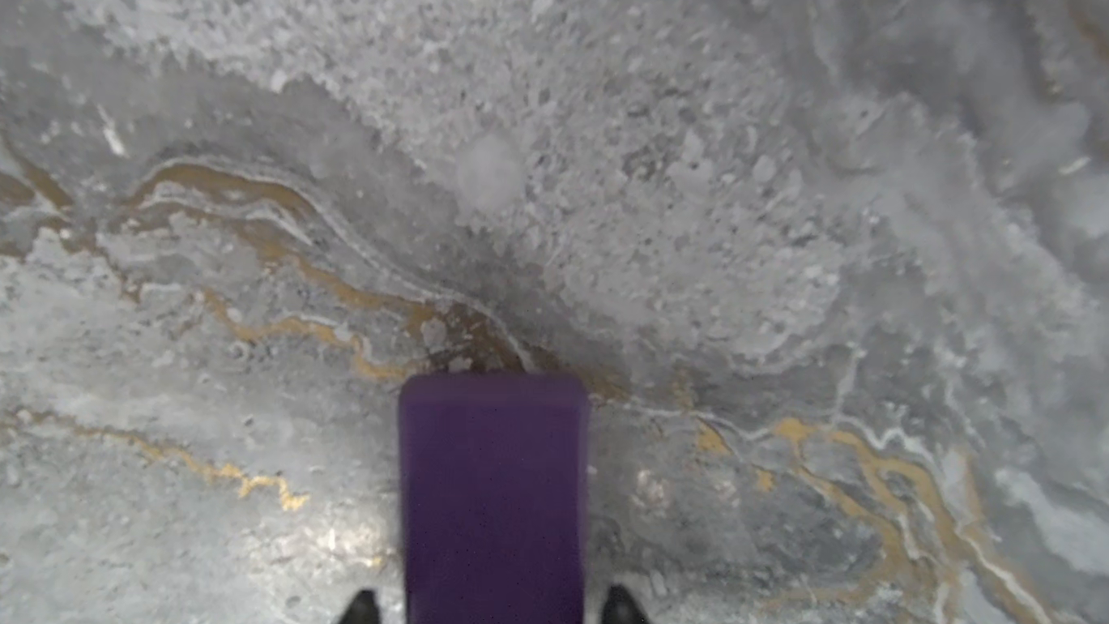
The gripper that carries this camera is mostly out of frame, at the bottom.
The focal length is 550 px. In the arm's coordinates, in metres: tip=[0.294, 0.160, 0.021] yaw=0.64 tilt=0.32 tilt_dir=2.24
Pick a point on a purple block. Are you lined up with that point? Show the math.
Purple block: at (492, 510)
Where the gripper would land: (501, 622)
Gap right in the image ≈ -0.001 m
Gap up in the image ≈ 0.023 m
Image right, in the arm's axes = (cos(yaw), sin(yaw)) = (cos(0.64), sin(0.64)) = (0.802, 0.597)
Image up, in the arm's axes = (-sin(yaw), cos(yaw)) = (-0.597, 0.802)
Move = gap right × image right + gap up × image up = -0.001 × (0.802, 0.597) + 0.023 × (-0.597, 0.802) = (-0.015, 0.018) m
New position = tip + move = (0.294, 0.160) + (-0.015, 0.018) = (0.279, 0.178) m
Distance to move = √((-0.015)² + 0.018²) = 0.023 m
Lined up (within 0.02 m)? 0.023 ≥ 0.02, so no
